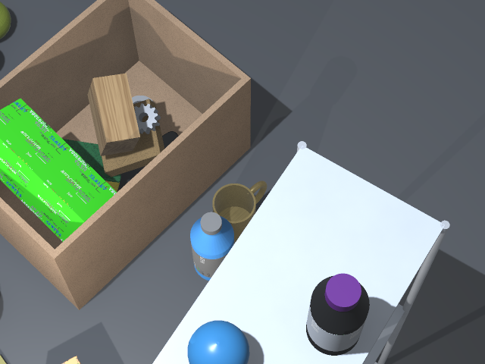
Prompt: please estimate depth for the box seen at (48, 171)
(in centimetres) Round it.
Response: 138 cm.

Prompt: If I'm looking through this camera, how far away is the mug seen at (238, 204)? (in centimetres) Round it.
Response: 160 cm.

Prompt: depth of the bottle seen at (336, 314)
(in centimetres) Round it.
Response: 87 cm.

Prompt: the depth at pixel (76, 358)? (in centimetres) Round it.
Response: 143 cm.

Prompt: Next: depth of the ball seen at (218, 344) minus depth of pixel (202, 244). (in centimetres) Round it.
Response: -56 cm.

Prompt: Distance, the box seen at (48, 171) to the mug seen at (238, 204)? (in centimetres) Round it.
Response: 34 cm.

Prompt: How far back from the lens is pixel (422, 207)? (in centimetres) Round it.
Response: 161 cm.

